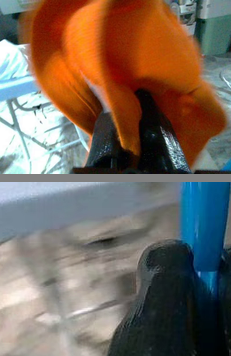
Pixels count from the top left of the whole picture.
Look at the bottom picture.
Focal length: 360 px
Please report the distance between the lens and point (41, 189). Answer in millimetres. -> 354 mm
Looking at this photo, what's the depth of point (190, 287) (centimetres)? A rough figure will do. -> 7 cm
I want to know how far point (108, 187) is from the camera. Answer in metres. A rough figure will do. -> 0.36 m
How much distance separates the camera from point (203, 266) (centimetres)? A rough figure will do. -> 8 cm
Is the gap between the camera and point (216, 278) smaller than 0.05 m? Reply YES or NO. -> NO
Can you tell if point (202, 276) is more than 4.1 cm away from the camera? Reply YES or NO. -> YES
